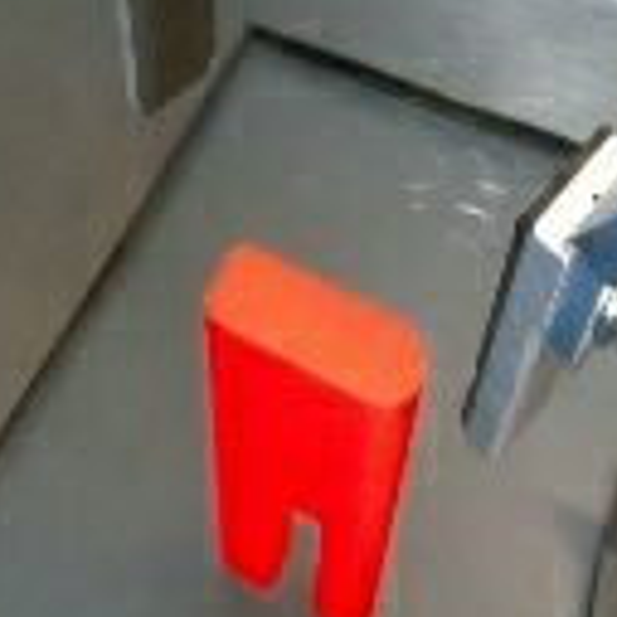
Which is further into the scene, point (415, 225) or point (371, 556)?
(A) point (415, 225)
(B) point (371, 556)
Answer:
(A)
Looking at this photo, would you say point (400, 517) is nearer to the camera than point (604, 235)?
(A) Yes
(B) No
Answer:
(B)
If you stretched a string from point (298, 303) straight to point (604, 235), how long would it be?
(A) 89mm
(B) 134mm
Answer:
(A)
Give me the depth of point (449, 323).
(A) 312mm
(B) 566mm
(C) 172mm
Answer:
(A)
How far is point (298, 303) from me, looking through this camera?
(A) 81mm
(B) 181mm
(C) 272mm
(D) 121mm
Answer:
(B)
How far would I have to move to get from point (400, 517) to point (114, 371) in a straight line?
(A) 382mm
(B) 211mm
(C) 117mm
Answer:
(C)
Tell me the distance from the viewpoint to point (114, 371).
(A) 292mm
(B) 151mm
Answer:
(A)
